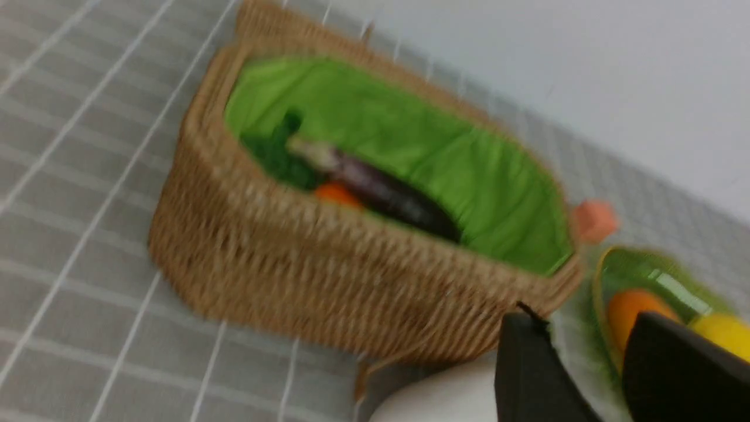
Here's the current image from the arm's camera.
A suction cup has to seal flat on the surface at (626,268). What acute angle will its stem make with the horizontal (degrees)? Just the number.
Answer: 43
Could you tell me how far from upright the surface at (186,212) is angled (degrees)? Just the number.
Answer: 4
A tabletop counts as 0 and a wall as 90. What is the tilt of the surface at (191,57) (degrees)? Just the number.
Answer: 0
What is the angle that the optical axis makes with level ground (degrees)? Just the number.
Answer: 42
